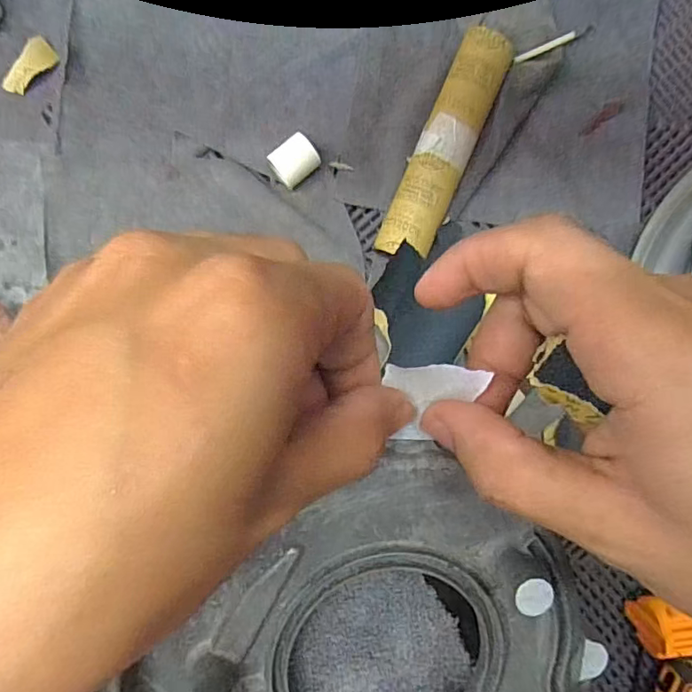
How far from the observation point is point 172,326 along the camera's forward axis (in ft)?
0.323

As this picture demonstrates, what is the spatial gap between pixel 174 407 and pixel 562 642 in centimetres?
16.6

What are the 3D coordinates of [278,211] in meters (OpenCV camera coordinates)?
(-0.084, -0.167, 0.664)

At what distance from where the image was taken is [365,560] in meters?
0.171

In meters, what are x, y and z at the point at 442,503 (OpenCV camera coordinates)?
(0.031, 0.051, 0.172)

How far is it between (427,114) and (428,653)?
2.032ft

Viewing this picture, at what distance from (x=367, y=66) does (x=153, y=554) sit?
693 millimetres

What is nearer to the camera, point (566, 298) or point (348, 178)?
point (566, 298)

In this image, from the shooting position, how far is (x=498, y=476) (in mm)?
142

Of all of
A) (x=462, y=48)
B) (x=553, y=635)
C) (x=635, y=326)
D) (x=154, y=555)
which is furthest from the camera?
(x=462, y=48)

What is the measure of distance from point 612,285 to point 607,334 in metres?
0.011

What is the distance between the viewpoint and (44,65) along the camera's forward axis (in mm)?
629

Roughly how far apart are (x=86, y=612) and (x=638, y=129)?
82.1 centimetres

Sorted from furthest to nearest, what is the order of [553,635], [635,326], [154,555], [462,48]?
[462,48] → [553,635] → [635,326] → [154,555]

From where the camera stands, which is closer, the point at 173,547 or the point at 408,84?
the point at 173,547

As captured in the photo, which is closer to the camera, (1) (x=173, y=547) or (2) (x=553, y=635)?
(1) (x=173, y=547)

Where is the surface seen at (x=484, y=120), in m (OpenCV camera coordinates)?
(0.168, -0.273, 0.646)

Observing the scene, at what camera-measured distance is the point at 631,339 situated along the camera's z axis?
0.112 meters

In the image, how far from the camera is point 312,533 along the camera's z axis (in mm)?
167

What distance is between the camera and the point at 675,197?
61.6 centimetres

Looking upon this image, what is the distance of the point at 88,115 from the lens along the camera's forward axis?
2.103ft

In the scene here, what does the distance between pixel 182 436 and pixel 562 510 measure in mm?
96

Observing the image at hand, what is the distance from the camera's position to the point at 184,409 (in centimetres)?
9.1
